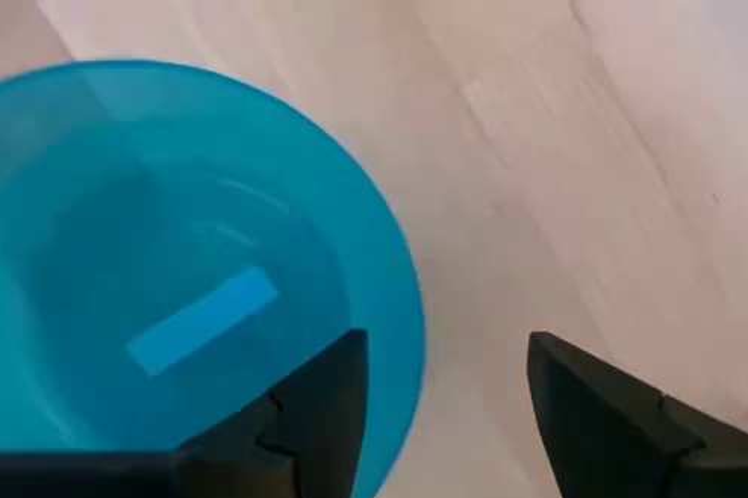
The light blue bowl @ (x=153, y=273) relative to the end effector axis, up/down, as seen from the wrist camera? Just 5 mm up.
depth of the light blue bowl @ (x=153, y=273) Around 143 mm.
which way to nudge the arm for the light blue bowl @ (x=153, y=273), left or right My answer: left.
